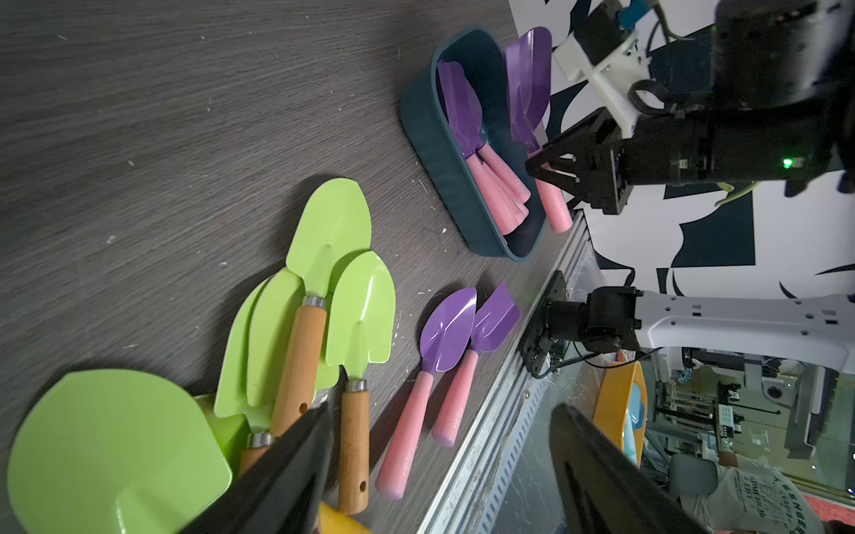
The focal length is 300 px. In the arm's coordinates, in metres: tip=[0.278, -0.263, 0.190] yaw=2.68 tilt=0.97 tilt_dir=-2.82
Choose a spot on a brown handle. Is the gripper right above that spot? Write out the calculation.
Brown handle: pixel (295, 395)
Where the gripper would land: (271, 362)
Offset right in the picture ≈ 0.008 m
Offset up in the picture ≈ -0.018 m
Picture right, in the arm's axes = (cos(yaw), sin(yaw)) = (cos(2.68), sin(2.68)) = (-0.895, 0.445)
Picture up, in the arm's axes = (-sin(yaw), cos(yaw)) = (-0.445, -0.895)
Move = offset right × picture right + offset up × picture up = 0.008 × (-0.895, 0.445) + (-0.018) × (-0.445, -0.895) = (0.001, 0.020) m
Target = tip + move = (0.278, -0.263) + (0.001, 0.020) = (0.279, -0.243) m
Distance to move = √(0.001² + 0.020²) = 0.02002 m
Lined up (within 0.02 m)? 0.02002 ≥ 0.02, so no
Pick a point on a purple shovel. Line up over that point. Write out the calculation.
Purple shovel: pixel (446, 330)
Where the gripper would land: (271, 362)
Offset right in the picture ≈ 0.186 m
Offset up in the picture ≈ 0.009 m
Picture right, in the arm's axes = (cos(yaw), sin(yaw)) = (cos(2.68), sin(2.68)) = (-0.895, 0.445)
Picture up, in the arm's axes = (-sin(yaw), cos(yaw)) = (-0.445, -0.895)
Move = offset right × picture right + offset up × picture up = 0.186 × (-0.895, 0.445) + 0.009 × (-0.445, -0.895) = (-0.170, 0.075) m
Target = tip + move = (0.278, -0.263) + (-0.170, 0.075) = (0.108, -0.188) m
Distance to move = √((-0.170)² + 0.075²) = 0.186 m
Lined up before moving (within 0.02 m)? 0.186 ≥ 0.02, so no
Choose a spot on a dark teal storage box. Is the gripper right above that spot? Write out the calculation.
Dark teal storage box: pixel (470, 49)
Where the gripper would land: (271, 362)
Offset right in the picture ≈ 0.176 m
Offset up in the picture ≈ 0.309 m
Picture right, in the arm's axes = (cos(yaw), sin(yaw)) = (cos(2.68), sin(2.68)) = (-0.895, 0.445)
Picture up, in the arm's axes = (-sin(yaw), cos(yaw)) = (-0.445, -0.895)
Move = offset right × picture right + offset up × picture up = 0.176 × (-0.895, 0.445) + 0.309 × (-0.445, -0.895) = (-0.295, -0.198) m
Target = tip + move = (0.278, -0.263) + (-0.295, -0.198) = (-0.017, -0.461) m
Distance to move = √((-0.295)² + (-0.198)²) = 0.355 m
Lined up (within 0.02 m)? 0.355 ≥ 0.02, so no
